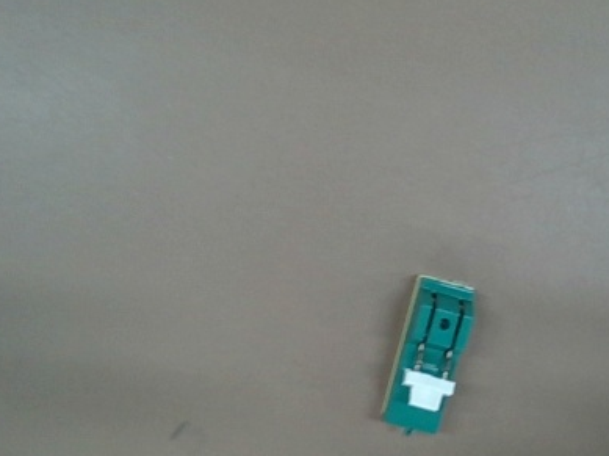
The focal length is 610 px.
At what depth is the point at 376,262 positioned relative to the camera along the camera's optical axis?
0.49 meters

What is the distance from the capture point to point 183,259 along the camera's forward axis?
1.641 ft

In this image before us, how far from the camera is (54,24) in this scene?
505 mm

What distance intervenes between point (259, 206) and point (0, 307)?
0.717 feet

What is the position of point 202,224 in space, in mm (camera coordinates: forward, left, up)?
(499, 79, 2)

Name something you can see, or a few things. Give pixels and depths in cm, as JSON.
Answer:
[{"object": "switch", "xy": [431, 351], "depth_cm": 45.4}]

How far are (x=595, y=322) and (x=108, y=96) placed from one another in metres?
0.43

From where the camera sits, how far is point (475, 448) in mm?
488

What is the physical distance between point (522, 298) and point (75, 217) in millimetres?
365

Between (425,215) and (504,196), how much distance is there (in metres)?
0.07

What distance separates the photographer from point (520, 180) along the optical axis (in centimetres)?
48.5

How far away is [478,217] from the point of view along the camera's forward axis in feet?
1.60

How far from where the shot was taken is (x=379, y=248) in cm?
49.2

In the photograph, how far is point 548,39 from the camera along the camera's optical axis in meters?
0.48

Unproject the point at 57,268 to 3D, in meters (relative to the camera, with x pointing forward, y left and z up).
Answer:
(0.506, 0.193, -0.033)
